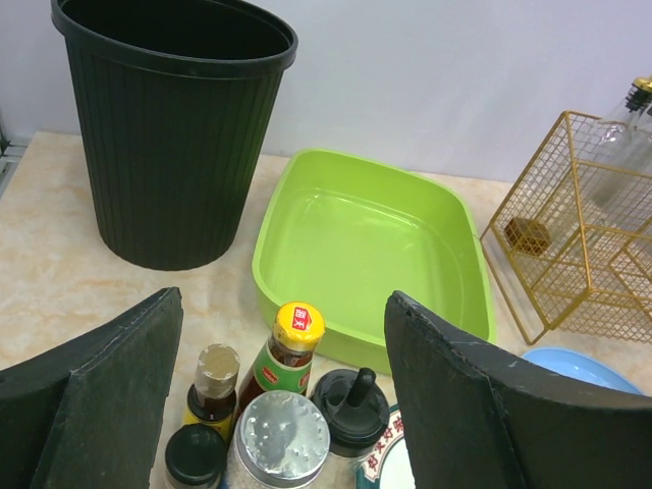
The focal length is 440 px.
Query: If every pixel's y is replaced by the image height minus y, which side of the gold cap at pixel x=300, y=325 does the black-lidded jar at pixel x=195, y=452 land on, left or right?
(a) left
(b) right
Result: (a)
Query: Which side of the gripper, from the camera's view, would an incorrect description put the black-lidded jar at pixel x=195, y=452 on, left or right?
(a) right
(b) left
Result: (a)
